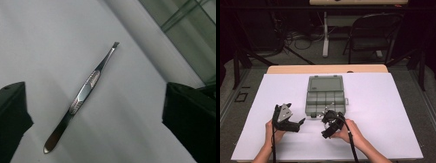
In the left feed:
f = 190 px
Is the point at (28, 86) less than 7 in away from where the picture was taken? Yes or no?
yes
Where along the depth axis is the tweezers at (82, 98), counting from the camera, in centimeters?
12.9 cm
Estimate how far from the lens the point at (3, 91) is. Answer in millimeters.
77 mm
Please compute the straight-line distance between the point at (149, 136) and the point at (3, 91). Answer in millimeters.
98 mm
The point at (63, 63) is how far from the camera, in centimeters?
13.1 cm
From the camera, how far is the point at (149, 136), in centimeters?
13.3 cm
